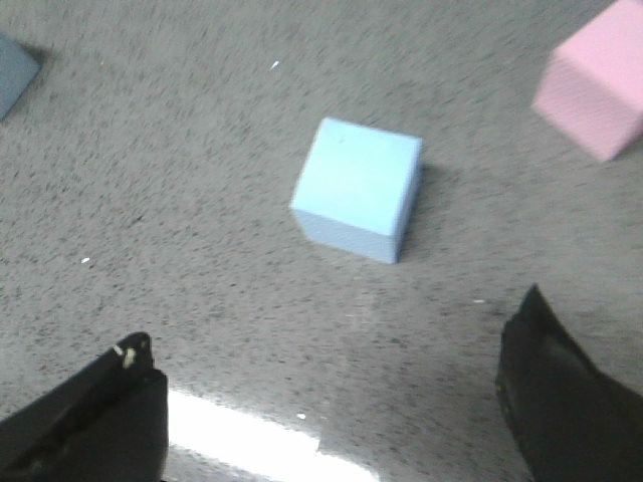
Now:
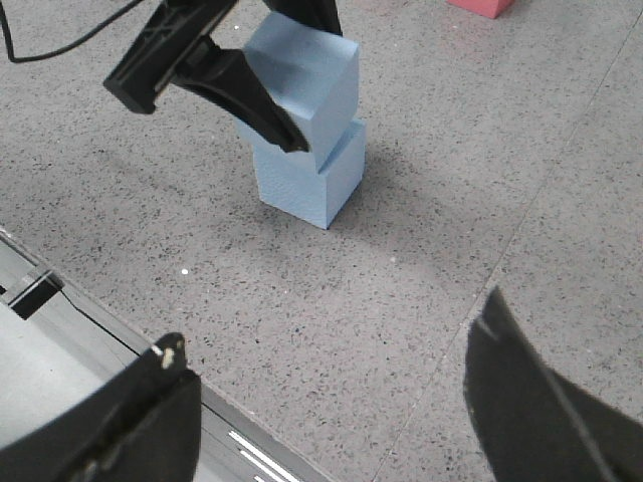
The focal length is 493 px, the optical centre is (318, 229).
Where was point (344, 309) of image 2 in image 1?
[231, 340]
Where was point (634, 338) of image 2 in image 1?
[520, 273]
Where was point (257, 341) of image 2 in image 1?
hidden
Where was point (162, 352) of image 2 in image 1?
on the gripper
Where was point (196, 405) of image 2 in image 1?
on the gripper
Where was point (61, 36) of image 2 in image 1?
out of view
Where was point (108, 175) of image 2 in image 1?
out of view
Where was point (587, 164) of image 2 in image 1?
[450, 71]
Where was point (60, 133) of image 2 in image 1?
out of view
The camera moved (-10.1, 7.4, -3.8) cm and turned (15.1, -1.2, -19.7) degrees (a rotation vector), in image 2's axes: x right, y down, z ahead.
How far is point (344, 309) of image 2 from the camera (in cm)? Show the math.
Same point in image 1: (231, 340)
Lens distortion: small
Without the rotation = (231, 340) rotated by (-15.1, 1.2, 19.7) degrees = (175, 446)
Shift in x = 175 − 344 = -169 px
Pixels from centre = 175 − 318 = -143 px
Depth = (focal length × move right − pixels from centre × move ahead) / shift = (493 × (-10.1) − (-143) × (-3.8)) / (-169) = (-4979.3 − 543.4) / (-169) = -5522.7 / (-169) = 32.7 cm
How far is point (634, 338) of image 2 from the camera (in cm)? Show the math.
Same point in image 1: (520, 273)
Lens distortion: small
Without the rotation = (520, 273) rotated by (-15.1, 1.2, 19.7) degrees = (496, 485)
Shift in y = 485 − 338 = 147 px
Pixels from centre = 485 − 229 = 256 px
Depth = (focal length × move down − pixels from centre × move ahead) / shift = (493 × 7.4 − 256 × (-3.8)) / 147 = (3648.2 − (-972.8)) / 147 = 4621 / 147 = 31.4 cm
